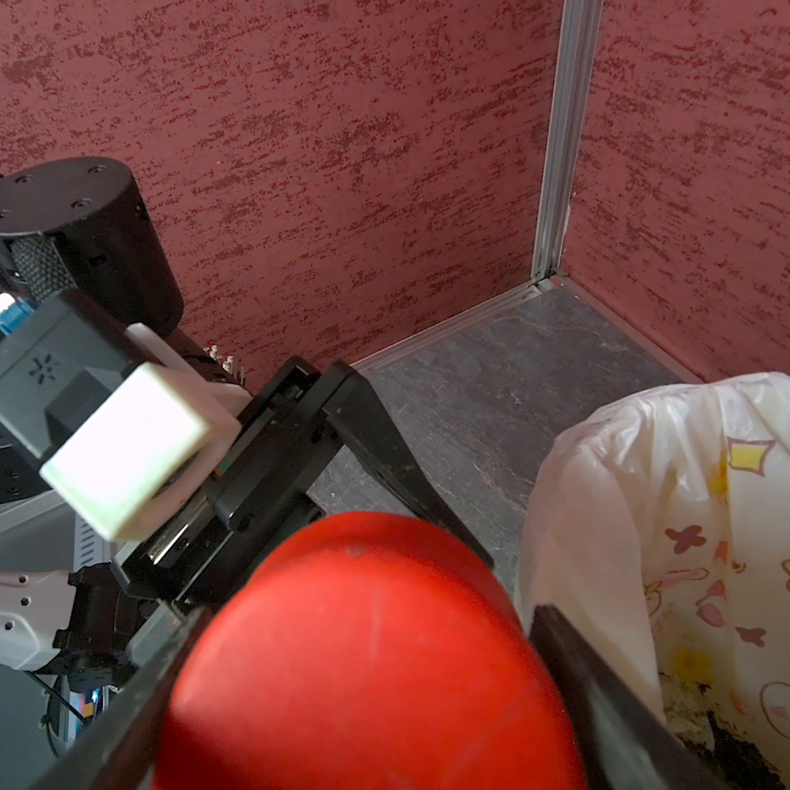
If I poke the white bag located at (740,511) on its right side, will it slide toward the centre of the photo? yes
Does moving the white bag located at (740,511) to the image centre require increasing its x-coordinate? no
